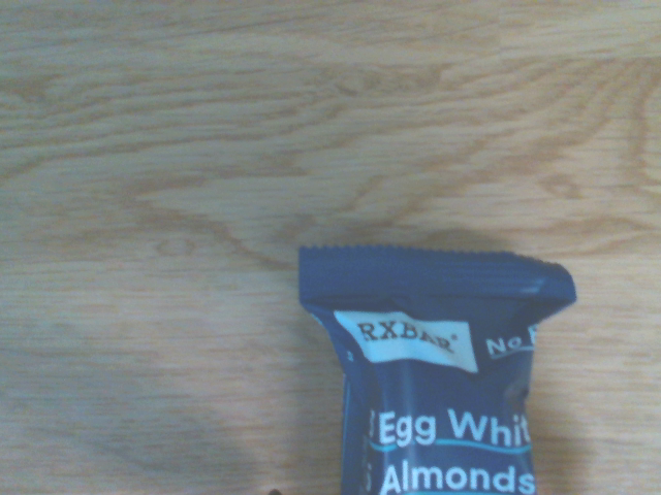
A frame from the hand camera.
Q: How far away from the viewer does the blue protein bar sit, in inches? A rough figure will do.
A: 5
